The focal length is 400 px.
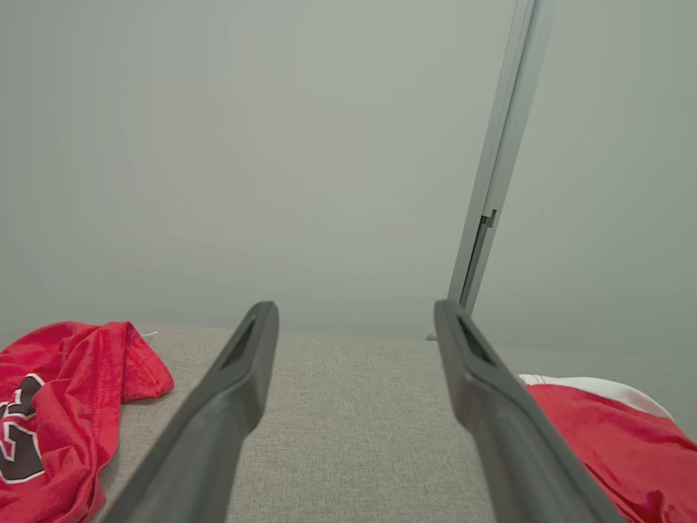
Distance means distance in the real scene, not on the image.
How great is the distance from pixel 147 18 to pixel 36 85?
0.637 feet

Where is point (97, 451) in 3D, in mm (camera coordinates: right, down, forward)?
(-161, 121, 247)

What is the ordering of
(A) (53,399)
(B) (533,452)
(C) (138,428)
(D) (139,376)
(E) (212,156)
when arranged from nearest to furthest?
(B) (533,452), (A) (53,399), (C) (138,428), (D) (139,376), (E) (212,156)

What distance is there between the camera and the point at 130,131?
0.64m

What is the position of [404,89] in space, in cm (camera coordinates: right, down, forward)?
(9.2, -27.9, 65.5)

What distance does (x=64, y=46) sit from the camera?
589 mm

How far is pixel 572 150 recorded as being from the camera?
2.333 feet

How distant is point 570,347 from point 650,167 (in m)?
0.40

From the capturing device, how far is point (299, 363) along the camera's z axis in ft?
1.33

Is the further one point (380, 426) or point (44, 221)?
point (44, 221)

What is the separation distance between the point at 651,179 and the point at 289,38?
2.311 ft

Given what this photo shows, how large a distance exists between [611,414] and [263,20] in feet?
2.16

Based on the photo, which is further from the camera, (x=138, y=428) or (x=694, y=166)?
(x=694, y=166)

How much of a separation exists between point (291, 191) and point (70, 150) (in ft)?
1.13

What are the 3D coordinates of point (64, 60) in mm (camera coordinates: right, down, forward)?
(-416, -294, 595)

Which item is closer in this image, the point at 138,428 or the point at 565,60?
the point at 138,428

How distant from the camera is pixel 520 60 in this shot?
663mm

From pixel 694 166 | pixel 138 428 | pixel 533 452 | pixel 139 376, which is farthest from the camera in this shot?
pixel 694 166

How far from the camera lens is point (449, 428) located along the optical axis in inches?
12.73

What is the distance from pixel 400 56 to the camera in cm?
63.9

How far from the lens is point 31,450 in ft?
0.84

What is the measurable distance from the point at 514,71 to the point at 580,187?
25.0 centimetres

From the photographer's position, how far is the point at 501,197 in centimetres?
73.3
